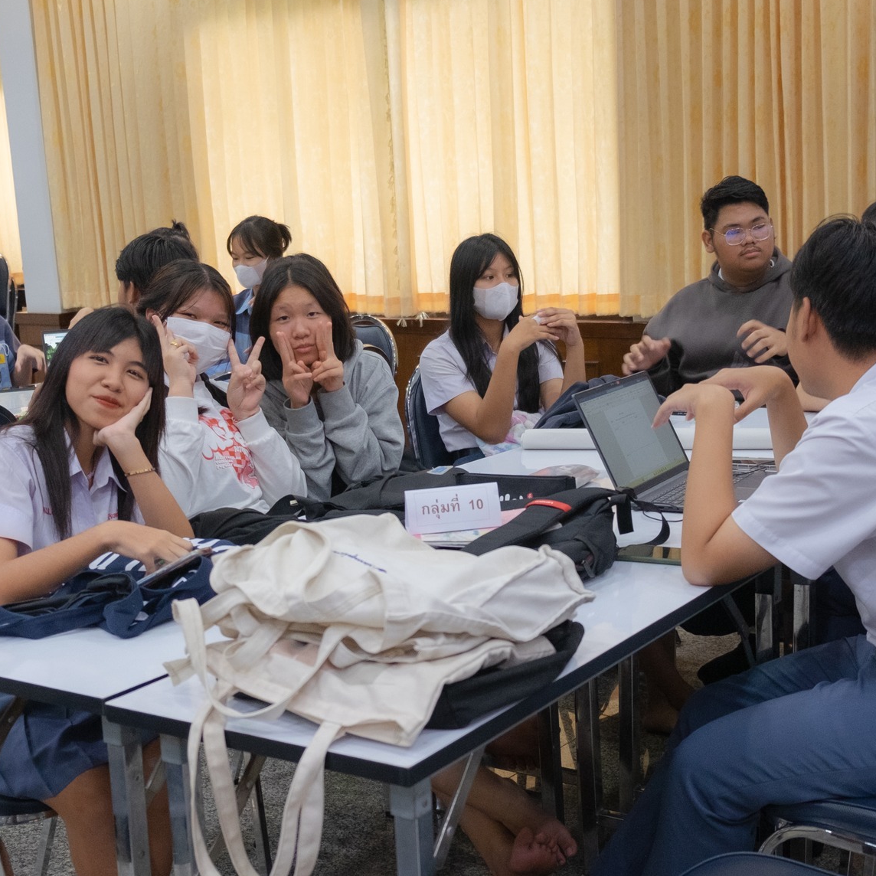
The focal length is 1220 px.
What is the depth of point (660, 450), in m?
2.242
